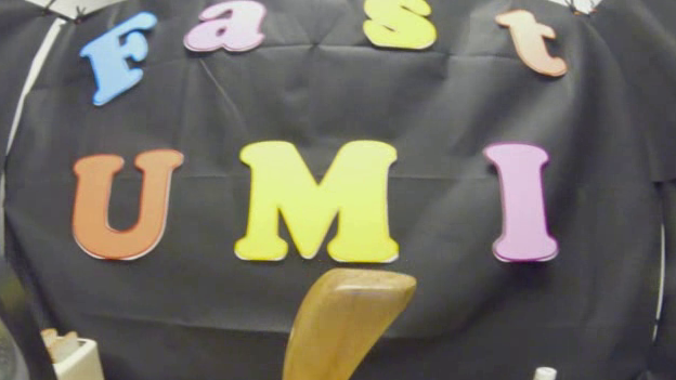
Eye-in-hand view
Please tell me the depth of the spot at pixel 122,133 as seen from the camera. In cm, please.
It's roughly 77.1 centimetres from the lens.
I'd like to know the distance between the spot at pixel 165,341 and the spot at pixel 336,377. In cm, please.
Looks like 73.7 centimetres.
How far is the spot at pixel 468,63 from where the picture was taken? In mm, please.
About 867 millimetres from the camera.
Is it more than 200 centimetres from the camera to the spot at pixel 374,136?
no
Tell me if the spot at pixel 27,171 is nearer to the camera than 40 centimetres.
no
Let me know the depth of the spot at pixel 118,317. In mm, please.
I'd say 629 millimetres.
